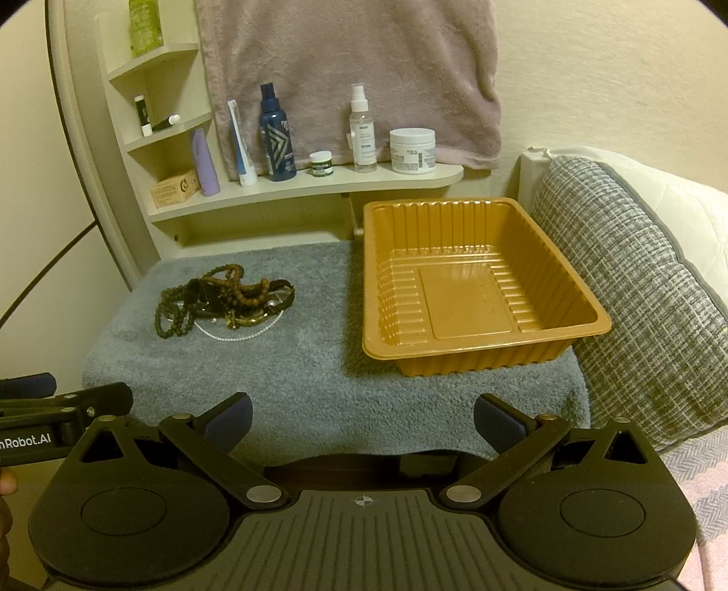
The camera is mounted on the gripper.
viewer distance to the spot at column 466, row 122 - 423 millimeters
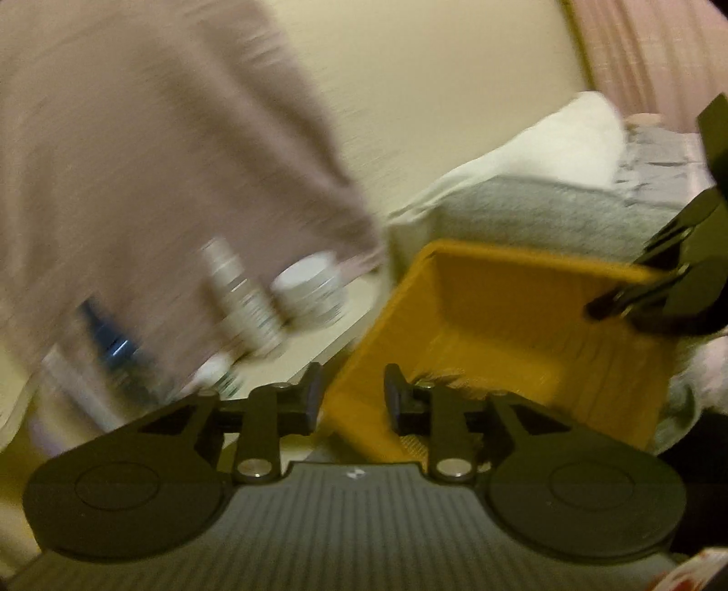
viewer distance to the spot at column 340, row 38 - 409 millimeters
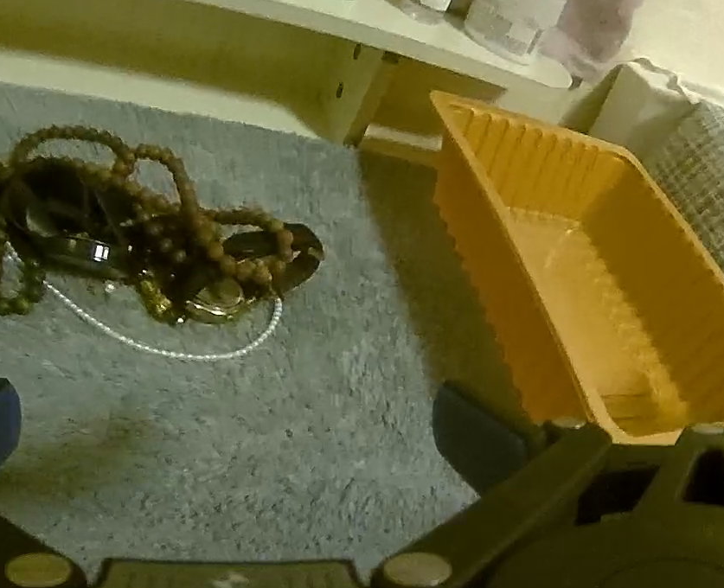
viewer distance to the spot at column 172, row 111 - 399 millimeters
